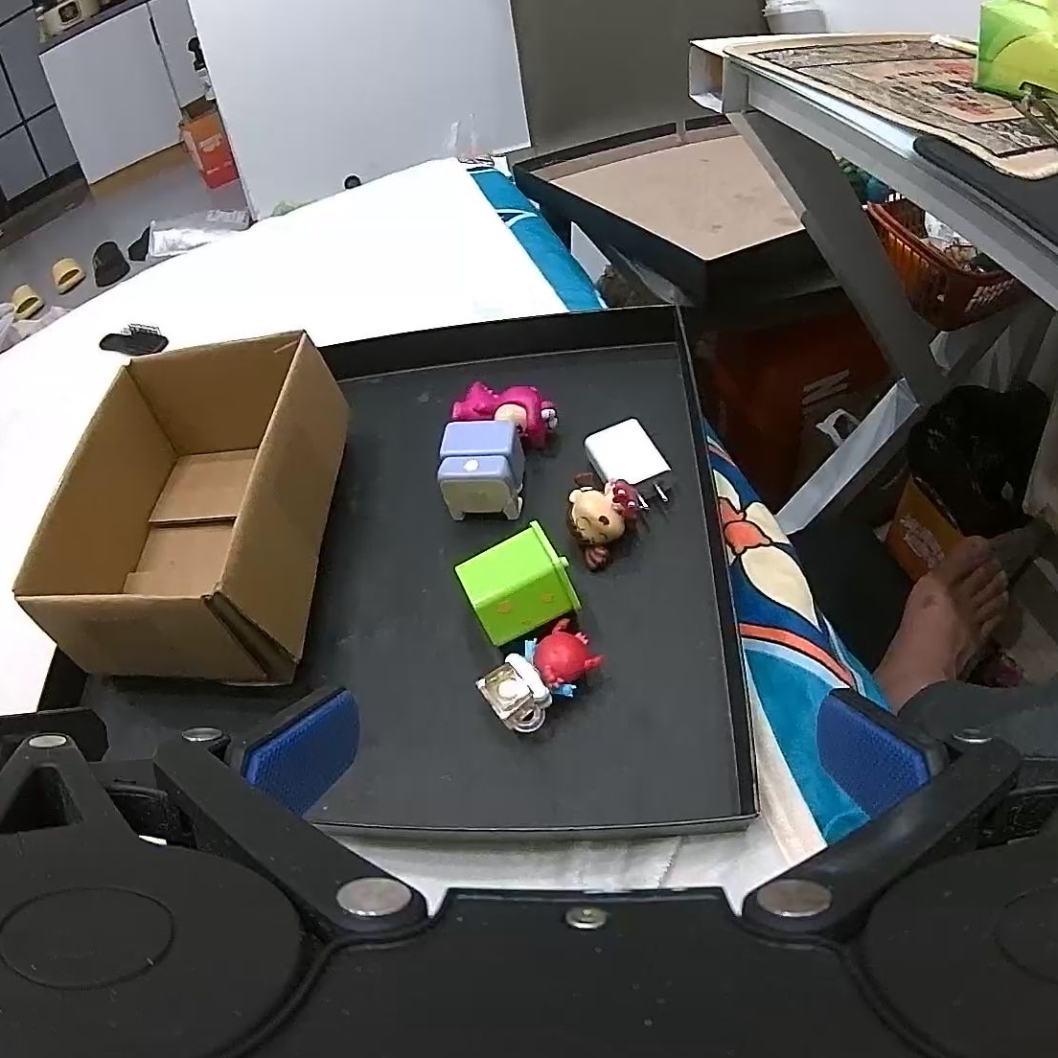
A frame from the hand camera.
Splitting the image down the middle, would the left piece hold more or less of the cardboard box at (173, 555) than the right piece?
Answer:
more
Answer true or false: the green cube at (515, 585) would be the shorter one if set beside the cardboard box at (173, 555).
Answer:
true
